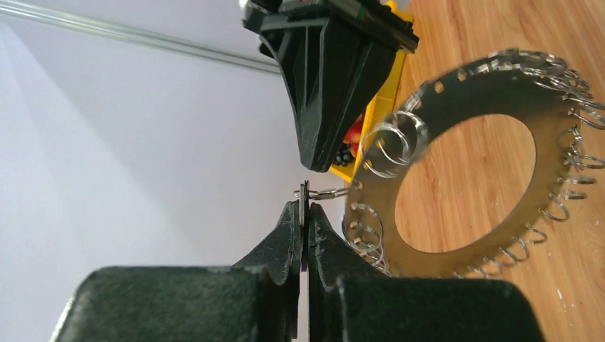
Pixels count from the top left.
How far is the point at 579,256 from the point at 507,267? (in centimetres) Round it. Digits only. 8
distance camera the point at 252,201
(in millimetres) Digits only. 778
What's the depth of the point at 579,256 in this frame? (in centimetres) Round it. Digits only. 29
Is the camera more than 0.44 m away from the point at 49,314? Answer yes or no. yes
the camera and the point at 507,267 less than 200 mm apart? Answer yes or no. no
